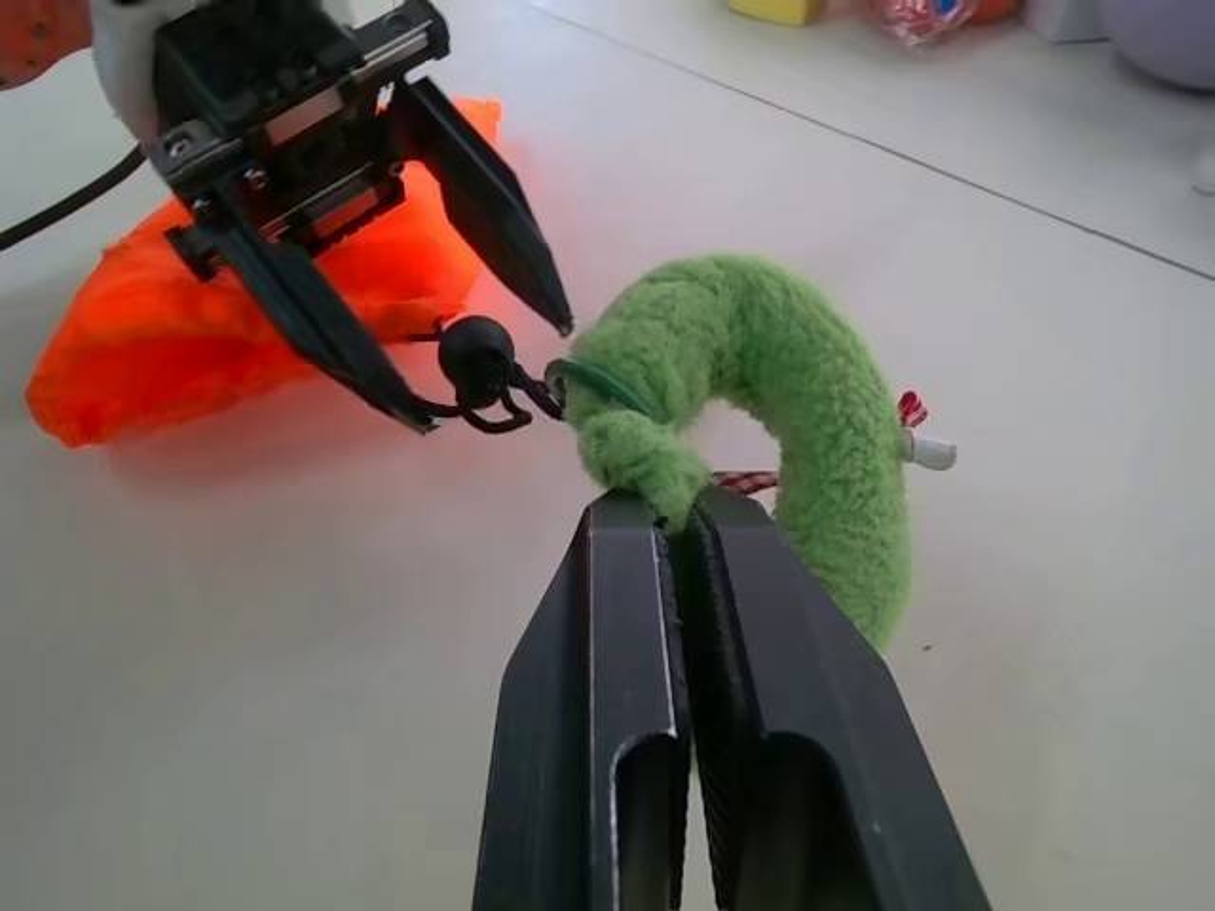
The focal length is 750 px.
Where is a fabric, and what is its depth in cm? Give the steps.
Location: (735, 331)
Edges: (598, 323), (905, 501)
Size in the image = sqrt((905 - 598)^2 + (501 - 323)^2) = 355 px
True size: about 5.6 cm
Depth = focal length * true size / size in the image = 750 * 5.6 / 355 = 11.8 cm
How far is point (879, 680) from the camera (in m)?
0.06
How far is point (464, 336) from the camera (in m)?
0.16
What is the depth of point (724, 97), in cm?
37.7
